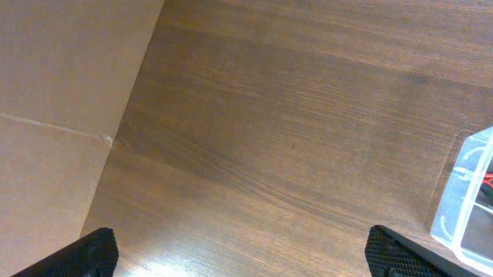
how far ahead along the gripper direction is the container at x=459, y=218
I'd say 0.170 metres.
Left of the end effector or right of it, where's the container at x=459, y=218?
I'm going with right.
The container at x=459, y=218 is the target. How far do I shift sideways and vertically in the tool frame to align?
You'd move 0.254 metres to the right and 0.139 metres down.
